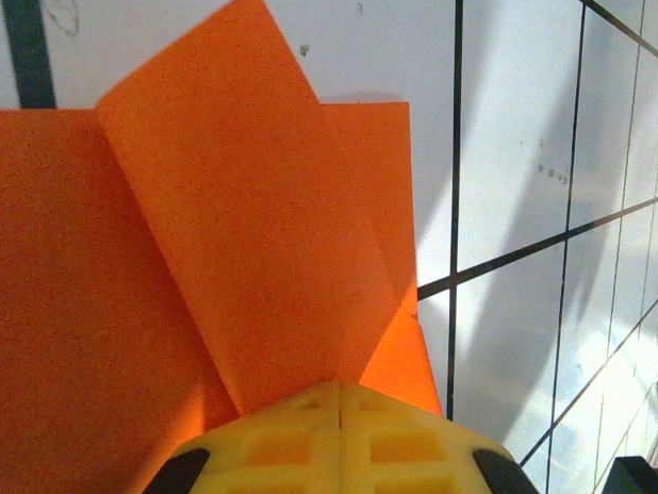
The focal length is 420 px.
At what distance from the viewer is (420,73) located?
0.343 feet

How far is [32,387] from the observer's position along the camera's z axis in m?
0.06

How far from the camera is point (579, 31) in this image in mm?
175

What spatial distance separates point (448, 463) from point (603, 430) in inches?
12.39

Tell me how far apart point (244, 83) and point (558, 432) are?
0.24 metres

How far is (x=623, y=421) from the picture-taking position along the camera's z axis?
346mm

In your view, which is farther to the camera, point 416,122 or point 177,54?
point 416,122

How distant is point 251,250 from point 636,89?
0.28 meters

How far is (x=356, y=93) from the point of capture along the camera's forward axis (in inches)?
3.55

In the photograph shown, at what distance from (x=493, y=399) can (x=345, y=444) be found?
4.48 inches

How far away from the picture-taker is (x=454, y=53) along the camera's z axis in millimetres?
114

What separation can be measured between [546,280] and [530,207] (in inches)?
1.63

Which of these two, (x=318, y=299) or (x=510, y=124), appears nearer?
(x=318, y=299)

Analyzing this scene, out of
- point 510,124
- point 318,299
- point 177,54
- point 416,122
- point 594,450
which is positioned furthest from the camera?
point 594,450

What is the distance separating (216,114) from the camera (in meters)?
0.06

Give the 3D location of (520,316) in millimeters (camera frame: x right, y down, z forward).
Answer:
(76, 28, 167)

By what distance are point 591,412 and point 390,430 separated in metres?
0.26

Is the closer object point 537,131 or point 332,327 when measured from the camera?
point 332,327

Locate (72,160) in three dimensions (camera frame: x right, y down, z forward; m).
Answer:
(-0.034, -0.011, 0.055)

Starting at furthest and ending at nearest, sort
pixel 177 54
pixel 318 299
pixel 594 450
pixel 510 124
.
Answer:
pixel 594 450
pixel 510 124
pixel 318 299
pixel 177 54

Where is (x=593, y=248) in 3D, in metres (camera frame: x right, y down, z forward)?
(0.143, 0.001, 0.226)

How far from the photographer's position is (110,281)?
6.0cm

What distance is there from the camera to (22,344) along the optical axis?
54 millimetres
